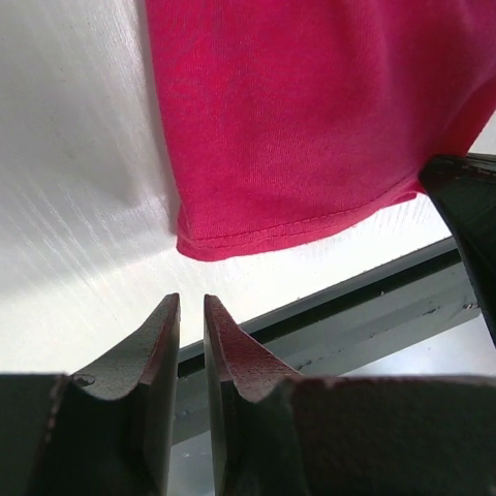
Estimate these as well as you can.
If we only count the gripper's forward direction, how far is the red cloth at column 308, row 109 from the fingertips, in mm? Answer in JSON.

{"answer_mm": 31}

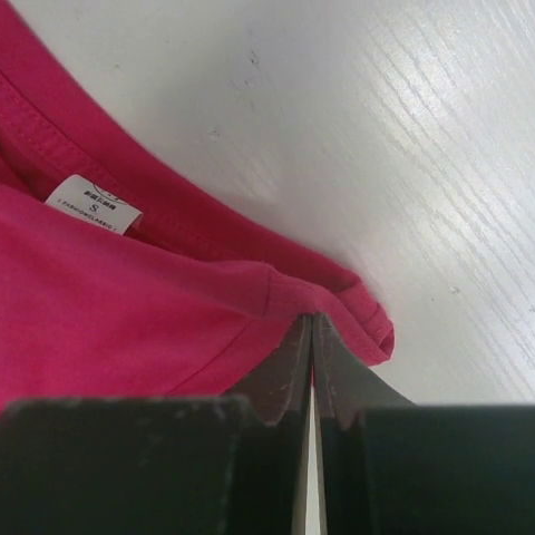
If we only count the gripper's forward direction, how far is the small white label from the fingertips, in mm? Answer in JSON.

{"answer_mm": 34}

